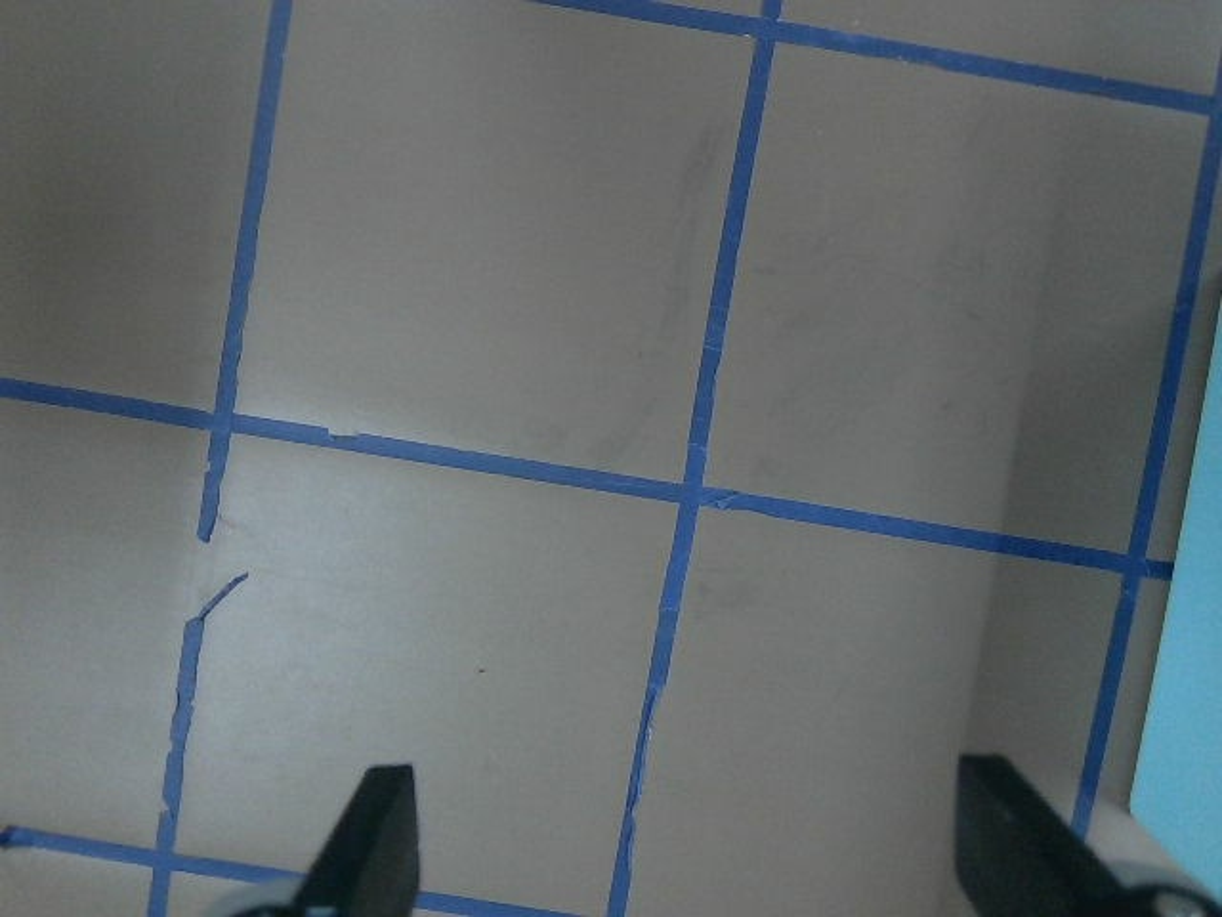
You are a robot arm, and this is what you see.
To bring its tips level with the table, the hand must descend 30.3 cm.
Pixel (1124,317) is 0.0 cm above the table.
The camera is 45.8 cm above the table.
